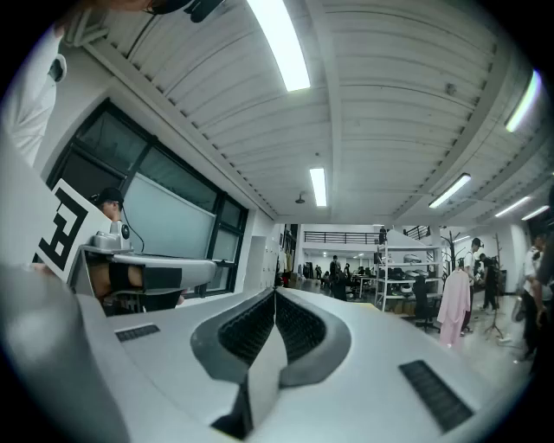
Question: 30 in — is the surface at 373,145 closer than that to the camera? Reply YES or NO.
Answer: NO

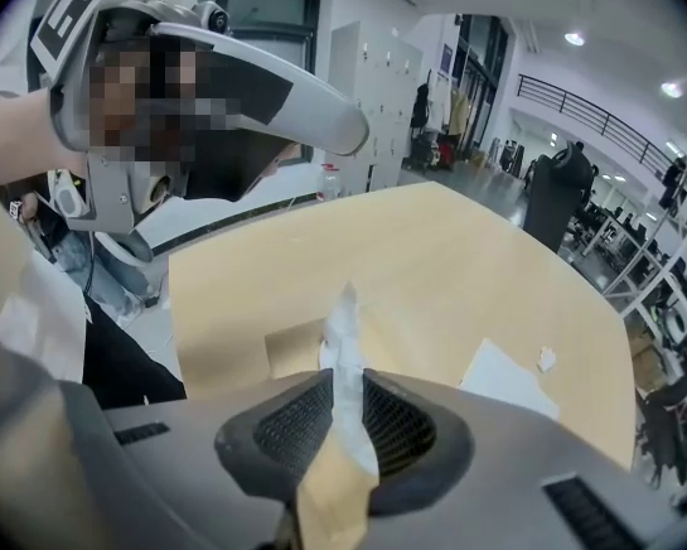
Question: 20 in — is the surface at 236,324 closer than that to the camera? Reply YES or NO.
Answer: YES

